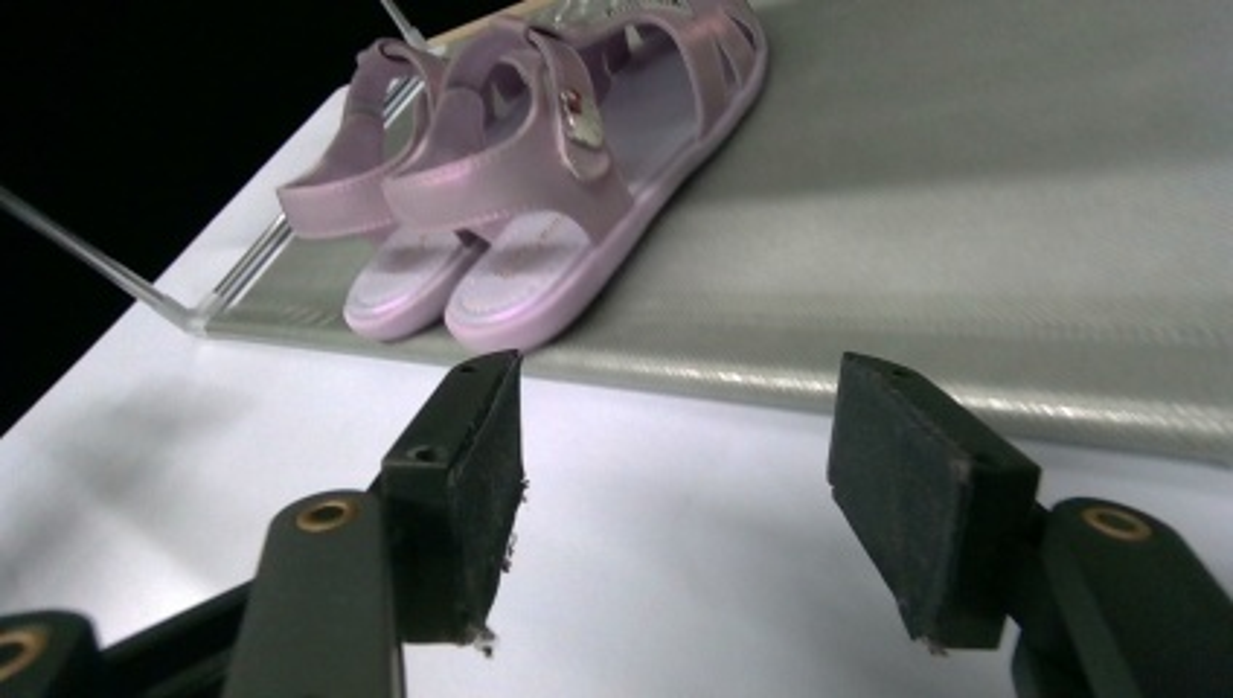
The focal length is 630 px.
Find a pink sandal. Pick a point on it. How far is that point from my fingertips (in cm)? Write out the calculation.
Where the fingertips would meet: at (665, 385), depth ≈ 11.2 cm
Pink sandal: at (644, 82), depth ≈ 25.5 cm
Forward = object depth - fingertip depth = 25.5 - 11.2 = 14.3 cm
Right of the fingertips ≈ 0.3 cm
Down from the fingertips ≈ -11.4 cm
Straight-line distance = sqrt(forward^2 + right^2 + down^2) = sqrt(14.3^2 + 0.3^2 + (-11.4)^2) = 18.3 cm
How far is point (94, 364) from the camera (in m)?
0.446
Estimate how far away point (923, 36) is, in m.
0.203
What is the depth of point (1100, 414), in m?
0.110
